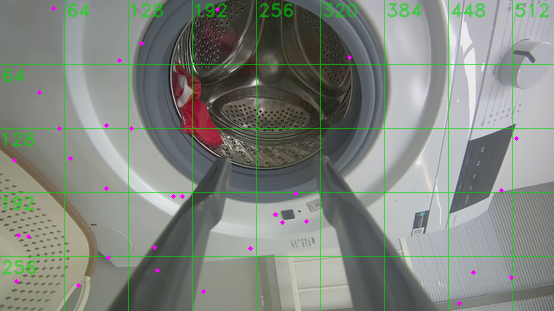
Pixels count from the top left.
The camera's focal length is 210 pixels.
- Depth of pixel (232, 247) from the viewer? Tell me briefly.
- 45.0 cm, roughly.
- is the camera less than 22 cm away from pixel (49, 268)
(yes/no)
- no
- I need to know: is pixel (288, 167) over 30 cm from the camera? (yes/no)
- yes
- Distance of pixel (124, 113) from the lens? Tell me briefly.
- Roughly 31.3 cm from the viewpoint.
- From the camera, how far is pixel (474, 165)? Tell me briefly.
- Around 33.6 cm.
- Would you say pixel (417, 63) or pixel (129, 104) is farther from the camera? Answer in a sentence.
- Pixel (129, 104) sits farther back.
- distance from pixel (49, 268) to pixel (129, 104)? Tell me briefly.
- Roughly 33.3 cm in a straight line.
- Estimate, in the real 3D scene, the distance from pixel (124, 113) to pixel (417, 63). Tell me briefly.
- Roughly 41.1 cm in a straight line.
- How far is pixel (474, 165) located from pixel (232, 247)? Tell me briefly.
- Around 46.0 cm, point to point.
